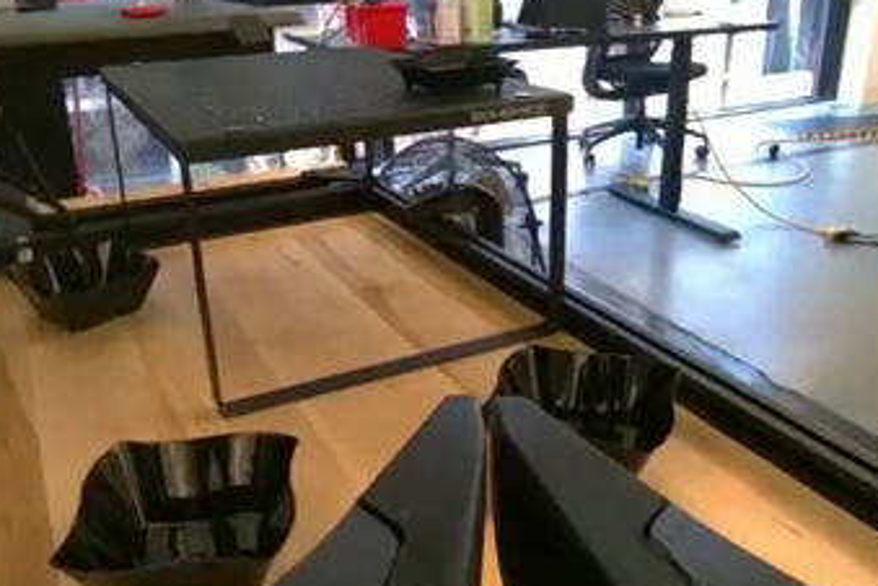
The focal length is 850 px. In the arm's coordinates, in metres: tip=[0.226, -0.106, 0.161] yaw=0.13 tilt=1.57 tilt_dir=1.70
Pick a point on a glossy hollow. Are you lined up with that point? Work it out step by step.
Glossy hollow: at (182, 519)
Where the gripper would land if lowered vertically: below the picture
Offset right in the picture ≈ -0.116 m
Offset up in the picture ≈ 0.204 m
Picture right, in the arm's axes = (cos(yaw), sin(yaw)) = (cos(0.13), sin(0.13)) = (0.992, 0.130)
Picture up, in the arm's axes = (-sin(yaw), cos(yaw)) = (-0.130, 0.992)
Move = offset right × picture right + offset up × picture up = -0.116 × (0.992, 0.130) + 0.204 × (-0.130, 0.992) = (-0.142, 0.187) m
Target = tip + move = (0.226, -0.106) + (-0.142, 0.187) = (0.084, 0.081) m
Distance to move = √((-0.142)² + 0.187²) = 0.235 m
Lined up (within 0.02 m)? 0.235 ≥ 0.02, so no
